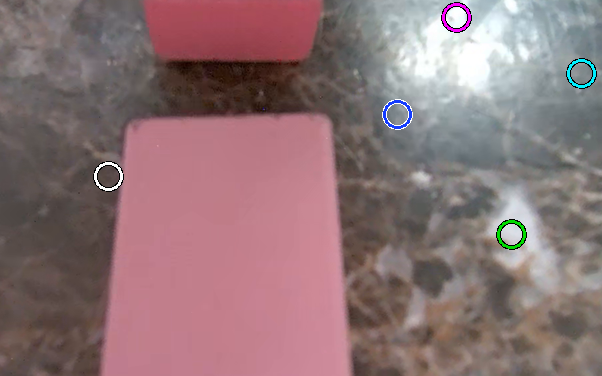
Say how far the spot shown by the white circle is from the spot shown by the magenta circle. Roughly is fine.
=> 7 centimeters.
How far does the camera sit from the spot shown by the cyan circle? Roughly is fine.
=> 9 centimeters.
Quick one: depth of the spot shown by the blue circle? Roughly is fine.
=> 8 centimeters.
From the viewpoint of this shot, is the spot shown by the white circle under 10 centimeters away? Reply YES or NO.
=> YES.
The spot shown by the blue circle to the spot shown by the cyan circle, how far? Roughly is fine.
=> 3 centimeters.
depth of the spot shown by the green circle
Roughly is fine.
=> 8 centimeters.
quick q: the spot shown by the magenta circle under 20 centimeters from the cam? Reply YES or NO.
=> YES.
